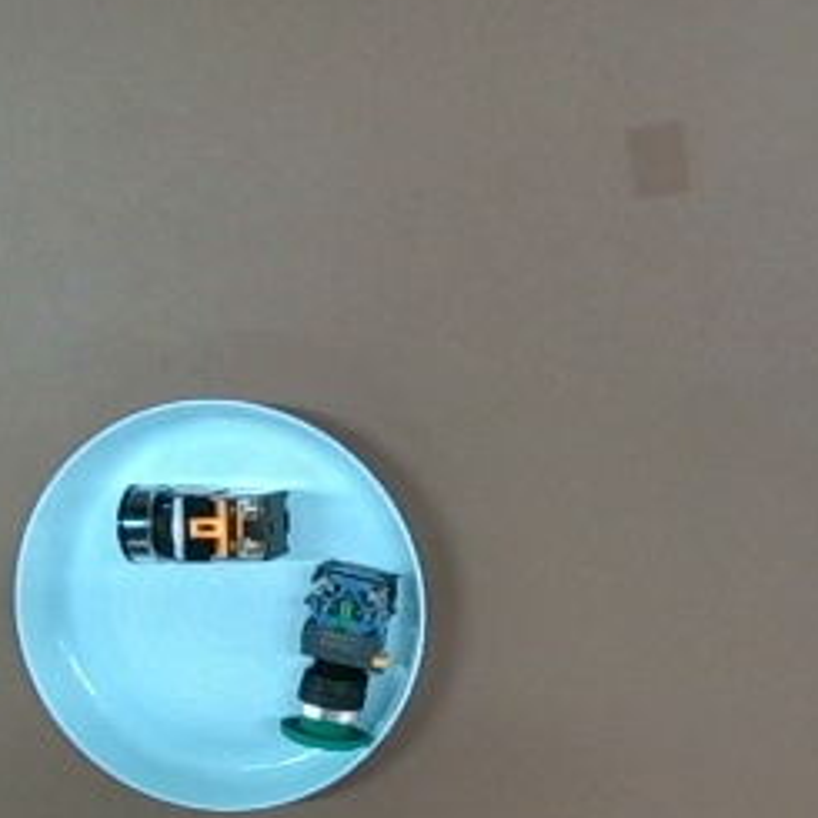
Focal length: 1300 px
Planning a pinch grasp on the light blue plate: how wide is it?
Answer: 0.183 m wide.
